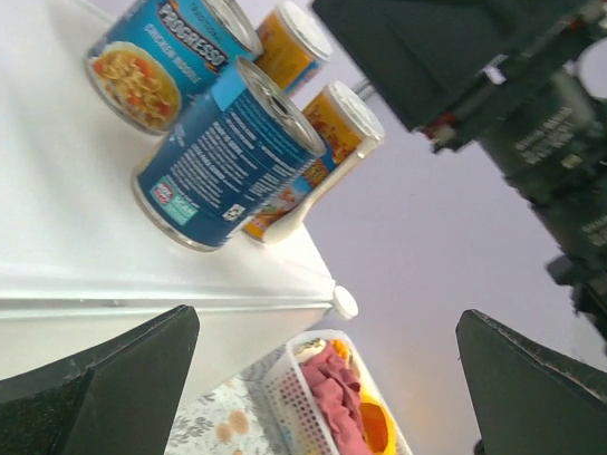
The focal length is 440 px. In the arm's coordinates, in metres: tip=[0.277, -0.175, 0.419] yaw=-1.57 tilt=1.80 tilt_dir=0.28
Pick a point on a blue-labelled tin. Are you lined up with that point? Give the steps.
Blue-labelled tin: pixel (242, 144)
Where the gripper would land if lowered straight down: (136, 441)
Gap right in the picture: about -0.049 m (as if seen from straight overhead; perspective puts the point's pixel right of the landing spot)
Gap up in the picture: about 0.150 m
Picture right, in the arm's axes = (cos(yaw), sin(yaw)) = (cos(-1.57), sin(-1.57)) = (0.001, -1.000)
Picture up, in the arm's axes = (-sin(yaw), cos(yaw)) = (1.000, 0.001)
Move = gap right * picture right + gap up * picture up = -0.049 * (0.001, -1.000) + 0.150 * (1.000, 0.001) = (0.150, 0.049) m
New position = tip + move = (0.277, -0.175) + (0.150, 0.049) = (0.427, -0.126) m
Distance to move = sqrt(0.150^2 + 0.049^2) = 0.158 m
Lined up (within 0.02 m)? 0.158 >= 0.02, so no
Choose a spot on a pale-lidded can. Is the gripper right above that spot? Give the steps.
Pale-lidded can: pixel (297, 45)
Where the gripper would land if lowered straight down: (136, 441)
Gap right in the picture: about -0.070 m (as if seen from straight overhead; perspective puts the point's pixel right of the landing spot)
Gap up in the picture: about 0.294 m
Picture right, in the arm's axes = (cos(yaw), sin(yaw)) = (cos(-1.57), sin(-1.57)) = (0.001, -1.000)
Picture up, in the arm's axes = (-sin(yaw), cos(yaw)) = (1.000, 0.001)
Move = gap right * picture right + gap up * picture up = -0.070 * (0.001, -1.000) + 0.294 * (1.000, 0.001) = (0.294, 0.070) m
New position = tip + move = (0.277, -0.175) + (0.294, 0.070) = (0.571, -0.105) m
Distance to move = sqrt(0.294^2 + 0.070^2) = 0.302 m
Lined up (within 0.02 m)? 0.302 >= 0.02, so no
